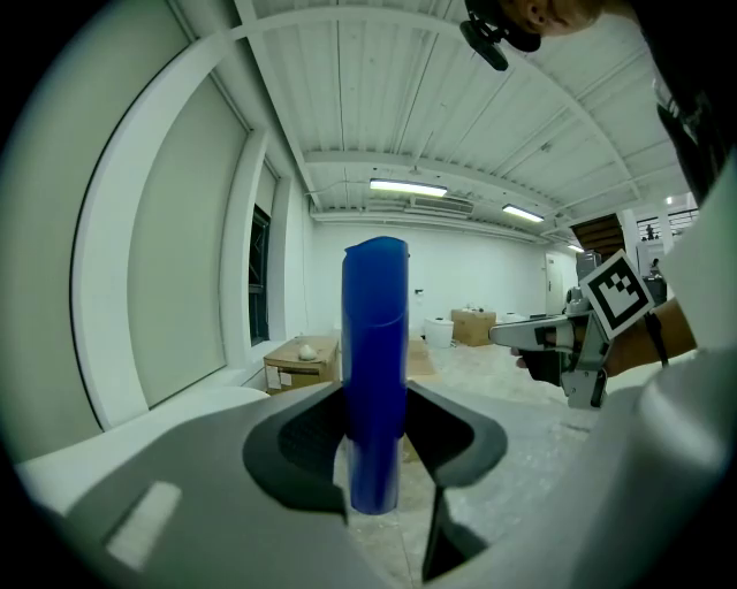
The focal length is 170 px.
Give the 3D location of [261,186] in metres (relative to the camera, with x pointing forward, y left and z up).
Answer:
(1.580, 1.202, 1.228)

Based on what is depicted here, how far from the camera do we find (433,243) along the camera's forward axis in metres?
3.55

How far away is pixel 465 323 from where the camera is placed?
10.154 feet

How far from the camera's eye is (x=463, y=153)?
5.757ft

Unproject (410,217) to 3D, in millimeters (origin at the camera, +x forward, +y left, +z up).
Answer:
(3078, -773, 1482)

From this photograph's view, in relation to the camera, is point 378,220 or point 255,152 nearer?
point 255,152

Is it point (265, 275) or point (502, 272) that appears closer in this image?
point (265, 275)

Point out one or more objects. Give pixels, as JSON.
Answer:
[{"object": "bottle", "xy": [374, 381]}]

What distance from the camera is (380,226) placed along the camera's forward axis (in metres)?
3.47

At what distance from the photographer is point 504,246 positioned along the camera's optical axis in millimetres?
3686

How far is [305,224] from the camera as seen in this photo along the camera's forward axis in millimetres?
2710

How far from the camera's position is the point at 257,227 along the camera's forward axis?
1767 millimetres

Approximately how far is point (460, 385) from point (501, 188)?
285.4 centimetres

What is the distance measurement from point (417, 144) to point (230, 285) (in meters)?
2.52

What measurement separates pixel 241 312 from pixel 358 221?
9.587 ft

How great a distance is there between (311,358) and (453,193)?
329.0 cm

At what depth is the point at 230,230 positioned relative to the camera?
108.3 centimetres

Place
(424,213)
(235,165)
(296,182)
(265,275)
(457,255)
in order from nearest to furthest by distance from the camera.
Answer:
(235,165), (265,275), (296,182), (424,213), (457,255)
